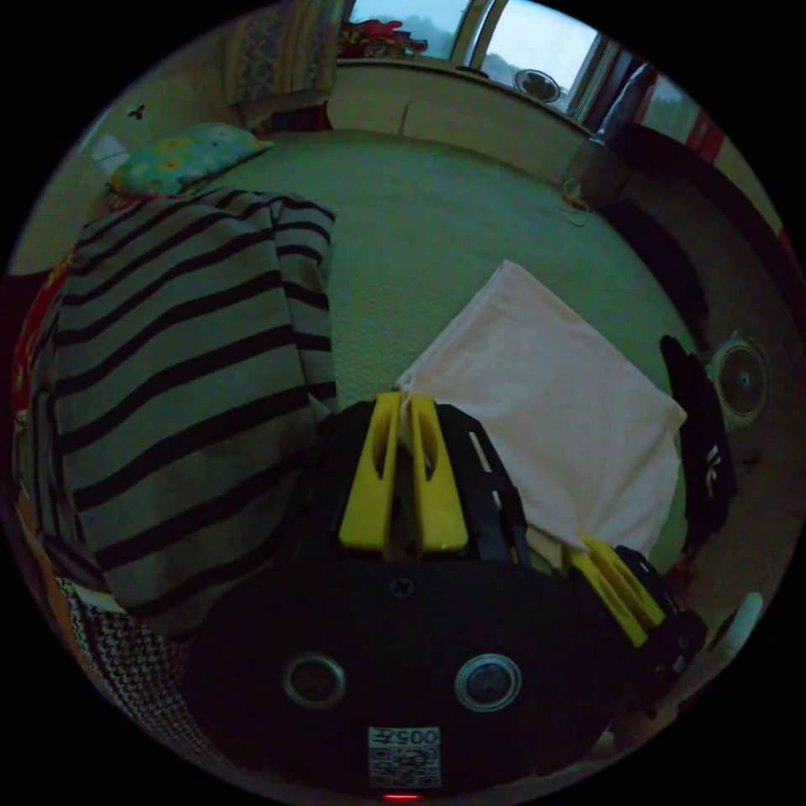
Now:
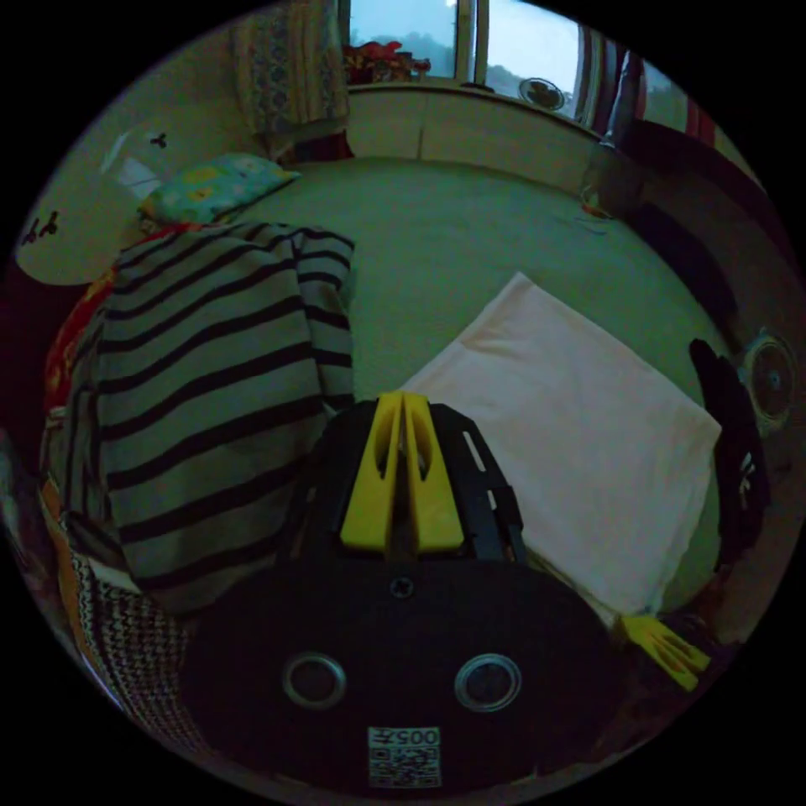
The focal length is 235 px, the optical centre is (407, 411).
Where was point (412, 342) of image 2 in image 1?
[397, 326]
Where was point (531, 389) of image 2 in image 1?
[516, 379]
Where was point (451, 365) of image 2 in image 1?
[439, 352]
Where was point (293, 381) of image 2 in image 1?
[274, 371]
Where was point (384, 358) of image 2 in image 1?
[368, 342]
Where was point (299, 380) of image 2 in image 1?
[281, 370]
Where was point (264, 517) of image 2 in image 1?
[252, 528]
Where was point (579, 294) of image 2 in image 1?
[561, 284]
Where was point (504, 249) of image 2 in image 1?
[488, 234]
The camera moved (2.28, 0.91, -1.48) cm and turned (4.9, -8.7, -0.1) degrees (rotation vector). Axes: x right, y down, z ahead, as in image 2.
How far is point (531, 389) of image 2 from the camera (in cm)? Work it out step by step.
In image 1: (516, 379)
Lens distortion: too large to triangulate
Depth ≈ 26.5 cm
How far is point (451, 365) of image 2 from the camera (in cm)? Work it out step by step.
In image 1: (439, 352)
Lens distortion: small
Without the rotation = (439, 352) rotated by (-4.9, 8.7, 0.1) degrees = (476, 372)
Parallax in x = 476 - 451 = 25 px
Pixels from centre = 476 - 407 = 69 px
Depth = (focal length × move right - pixels from centre × move ahead) / parallax = (235 × 2.28 - 69 × (-1.48)) / 25 = (535.8 - (-102.12)) / 25 = 637.92 / 25 = 25.5 cm
